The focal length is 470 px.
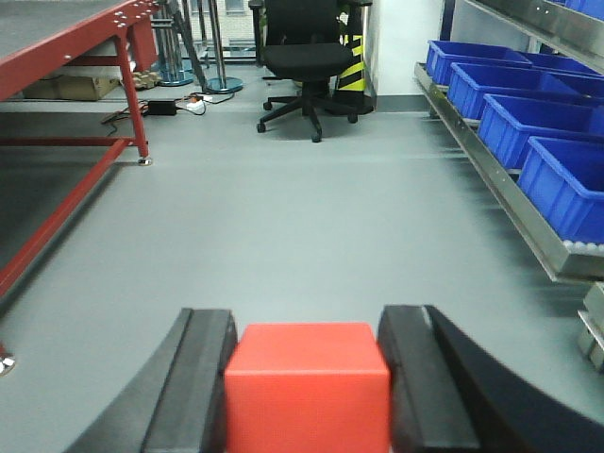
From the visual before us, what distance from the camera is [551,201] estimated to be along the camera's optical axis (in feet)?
4.366

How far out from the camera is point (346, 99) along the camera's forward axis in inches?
120.38

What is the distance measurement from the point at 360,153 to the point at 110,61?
4.313 ft

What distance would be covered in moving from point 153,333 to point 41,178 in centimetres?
134.0

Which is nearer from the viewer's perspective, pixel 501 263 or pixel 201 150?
pixel 501 263

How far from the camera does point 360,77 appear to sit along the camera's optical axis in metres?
2.967

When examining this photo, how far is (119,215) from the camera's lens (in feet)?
6.793

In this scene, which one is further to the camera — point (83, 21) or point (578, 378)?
point (83, 21)

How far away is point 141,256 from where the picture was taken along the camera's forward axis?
1.819 m

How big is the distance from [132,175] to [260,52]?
1060 millimetres

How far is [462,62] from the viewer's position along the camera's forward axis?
2.326 m

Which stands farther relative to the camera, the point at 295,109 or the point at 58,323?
the point at 295,109

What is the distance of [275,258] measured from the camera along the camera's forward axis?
5.858ft

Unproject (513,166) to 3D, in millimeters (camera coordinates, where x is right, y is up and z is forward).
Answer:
(742, 149, 1636)

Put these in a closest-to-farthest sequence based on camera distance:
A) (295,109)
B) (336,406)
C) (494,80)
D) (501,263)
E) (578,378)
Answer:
(336,406) → (578,378) → (501,263) → (494,80) → (295,109)

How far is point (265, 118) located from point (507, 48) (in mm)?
1394

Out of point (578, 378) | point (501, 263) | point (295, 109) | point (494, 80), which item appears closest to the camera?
point (578, 378)

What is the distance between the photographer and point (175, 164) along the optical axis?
2.462 m

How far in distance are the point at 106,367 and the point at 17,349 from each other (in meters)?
0.312

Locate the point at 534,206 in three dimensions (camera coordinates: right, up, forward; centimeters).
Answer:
(70.4, 0.9, 141.4)

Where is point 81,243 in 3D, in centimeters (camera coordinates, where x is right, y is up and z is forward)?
(-88.7, -14.1, 189.6)

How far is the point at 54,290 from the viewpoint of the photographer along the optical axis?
5.464 feet

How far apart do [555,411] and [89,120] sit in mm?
3325
